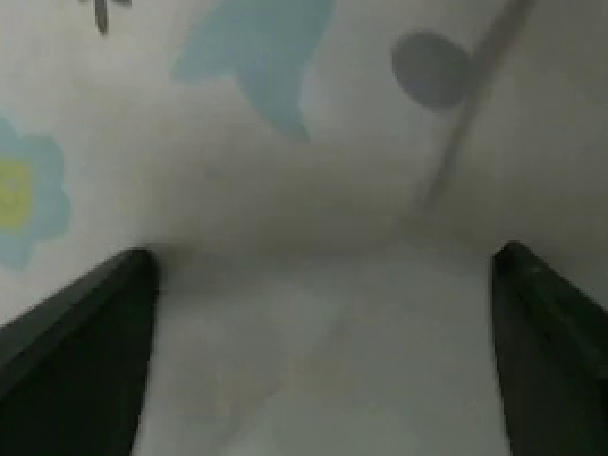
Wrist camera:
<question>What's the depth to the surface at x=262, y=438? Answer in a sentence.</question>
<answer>The surface at x=262, y=438 is at a depth of 196 millimeters.</answer>
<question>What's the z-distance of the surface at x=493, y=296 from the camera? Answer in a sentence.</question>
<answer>The range from the camera to the surface at x=493, y=296 is 151 millimeters.</answer>
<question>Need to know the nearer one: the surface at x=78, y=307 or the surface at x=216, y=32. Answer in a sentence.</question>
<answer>Between the surface at x=78, y=307 and the surface at x=216, y=32, the one more in the foreground is the surface at x=78, y=307.</answer>
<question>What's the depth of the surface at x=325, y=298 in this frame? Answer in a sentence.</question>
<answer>The range from the camera to the surface at x=325, y=298 is 168 millimeters.</answer>
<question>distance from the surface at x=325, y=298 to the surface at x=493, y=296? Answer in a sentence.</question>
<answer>The straight-line distance between the surface at x=325, y=298 and the surface at x=493, y=296 is 33 millimeters.</answer>
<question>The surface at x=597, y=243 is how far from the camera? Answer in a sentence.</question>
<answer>The surface at x=597, y=243 lies at roughly 136 millimeters from the camera.</answer>
